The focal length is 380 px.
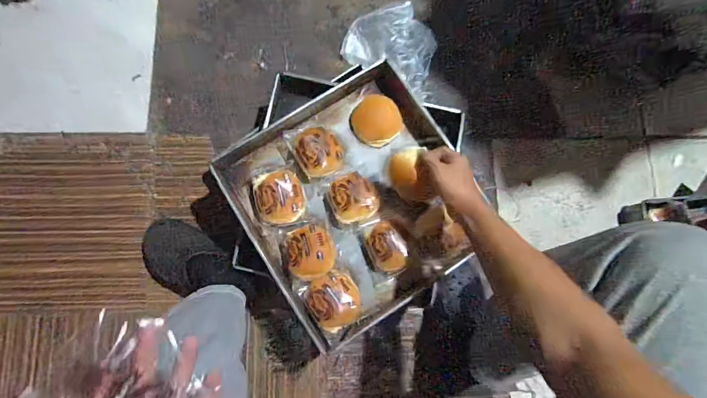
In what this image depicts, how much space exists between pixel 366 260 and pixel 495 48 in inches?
24.12

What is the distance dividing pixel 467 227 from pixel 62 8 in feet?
3.79

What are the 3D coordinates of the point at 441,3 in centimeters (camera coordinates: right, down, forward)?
(22.6, -50.3, 98.5)

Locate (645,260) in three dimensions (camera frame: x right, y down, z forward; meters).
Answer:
(0.322, 0.068, 0.423)

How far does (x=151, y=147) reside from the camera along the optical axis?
0.91 m

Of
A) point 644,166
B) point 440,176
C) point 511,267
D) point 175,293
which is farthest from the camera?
point 644,166

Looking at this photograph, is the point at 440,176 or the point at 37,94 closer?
the point at 440,176

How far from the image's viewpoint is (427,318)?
86.8 cm

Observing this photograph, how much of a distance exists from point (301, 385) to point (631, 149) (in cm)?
96.2

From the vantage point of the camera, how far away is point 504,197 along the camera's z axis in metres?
0.95

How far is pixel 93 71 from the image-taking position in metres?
1.09

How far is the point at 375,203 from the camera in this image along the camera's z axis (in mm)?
749

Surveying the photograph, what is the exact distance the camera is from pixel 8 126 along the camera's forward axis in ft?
3.44

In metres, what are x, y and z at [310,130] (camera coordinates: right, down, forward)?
(-0.084, -0.134, 0.753)

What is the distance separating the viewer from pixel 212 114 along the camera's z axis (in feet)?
3.07

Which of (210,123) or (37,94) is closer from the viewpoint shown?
(210,123)

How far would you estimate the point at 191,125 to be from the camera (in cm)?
93.0

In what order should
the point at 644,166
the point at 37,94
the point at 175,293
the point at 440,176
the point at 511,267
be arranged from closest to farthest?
the point at 511,267
the point at 440,176
the point at 175,293
the point at 644,166
the point at 37,94

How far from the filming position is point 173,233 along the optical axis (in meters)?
0.88

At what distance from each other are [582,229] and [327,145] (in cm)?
64.8

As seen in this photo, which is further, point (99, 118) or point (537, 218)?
point (99, 118)

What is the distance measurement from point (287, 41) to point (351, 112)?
31.7 centimetres

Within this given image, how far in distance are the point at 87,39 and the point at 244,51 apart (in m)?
0.47
